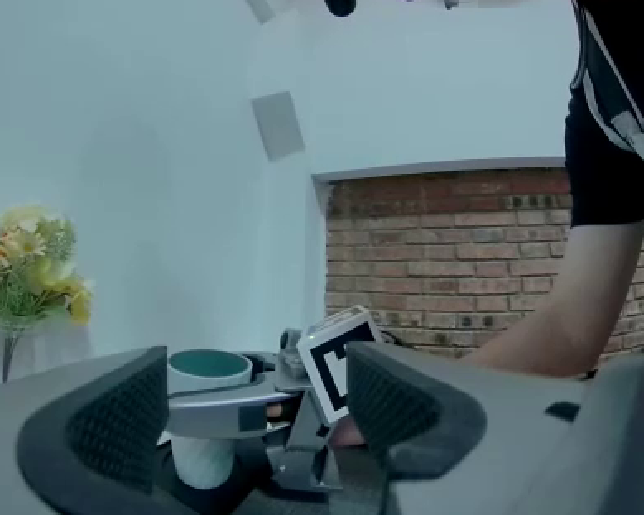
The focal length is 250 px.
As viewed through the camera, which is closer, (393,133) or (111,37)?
(111,37)

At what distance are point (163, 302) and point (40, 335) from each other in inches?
9.50

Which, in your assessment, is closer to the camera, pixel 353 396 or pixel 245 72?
pixel 353 396

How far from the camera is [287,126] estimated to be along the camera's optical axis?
0.79 metres

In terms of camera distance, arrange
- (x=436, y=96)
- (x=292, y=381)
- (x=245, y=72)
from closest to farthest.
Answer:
(x=292, y=381), (x=245, y=72), (x=436, y=96)

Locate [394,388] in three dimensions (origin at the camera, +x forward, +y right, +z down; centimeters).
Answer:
(7.2, 2.3, 3.9)

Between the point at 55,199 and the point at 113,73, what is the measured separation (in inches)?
10.13

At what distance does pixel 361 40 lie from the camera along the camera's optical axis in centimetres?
88.4

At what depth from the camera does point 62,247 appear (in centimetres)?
19.3

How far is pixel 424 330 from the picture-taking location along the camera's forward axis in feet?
2.88

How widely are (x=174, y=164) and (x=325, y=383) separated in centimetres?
50.7

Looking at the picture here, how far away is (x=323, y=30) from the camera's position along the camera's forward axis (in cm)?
93.3

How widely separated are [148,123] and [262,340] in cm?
71.4

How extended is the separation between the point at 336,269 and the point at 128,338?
2.466 ft

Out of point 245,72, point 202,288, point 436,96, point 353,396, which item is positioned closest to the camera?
point 353,396

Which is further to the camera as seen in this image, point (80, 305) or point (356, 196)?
point (356, 196)

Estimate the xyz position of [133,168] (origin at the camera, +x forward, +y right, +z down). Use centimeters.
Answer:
(34.7, -33.5, -15.9)

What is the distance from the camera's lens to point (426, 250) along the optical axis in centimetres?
91.0

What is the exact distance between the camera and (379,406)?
7.9cm

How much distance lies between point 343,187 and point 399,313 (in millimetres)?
530

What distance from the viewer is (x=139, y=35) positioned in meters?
0.30

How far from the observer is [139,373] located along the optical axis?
0.06m

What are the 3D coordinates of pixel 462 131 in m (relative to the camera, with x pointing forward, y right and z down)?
(0.771, 0.498, -0.410)
